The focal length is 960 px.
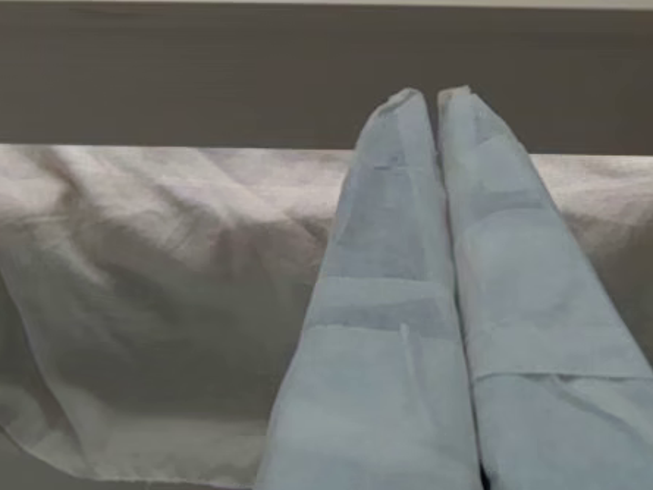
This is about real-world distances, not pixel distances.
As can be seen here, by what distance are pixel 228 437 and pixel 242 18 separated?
1.569 ft

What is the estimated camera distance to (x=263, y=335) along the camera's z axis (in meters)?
0.80

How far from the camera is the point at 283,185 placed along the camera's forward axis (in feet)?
2.50

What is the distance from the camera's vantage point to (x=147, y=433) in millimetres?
826

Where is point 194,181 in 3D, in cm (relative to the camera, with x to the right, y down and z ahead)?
(-10.6, -5.3, 76.9)

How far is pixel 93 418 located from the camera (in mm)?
827

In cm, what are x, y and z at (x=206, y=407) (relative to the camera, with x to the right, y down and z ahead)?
(-10.2, 13.7, 82.8)

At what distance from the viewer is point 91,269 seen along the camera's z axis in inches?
30.60

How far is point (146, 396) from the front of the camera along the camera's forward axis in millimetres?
830

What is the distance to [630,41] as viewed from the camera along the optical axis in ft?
1.37

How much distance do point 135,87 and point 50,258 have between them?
34.5cm

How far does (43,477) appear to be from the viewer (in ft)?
2.84

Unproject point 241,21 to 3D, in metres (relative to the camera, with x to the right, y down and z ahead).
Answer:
(-0.038, -0.102, 0.425)

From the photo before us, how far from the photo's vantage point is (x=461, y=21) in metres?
0.42
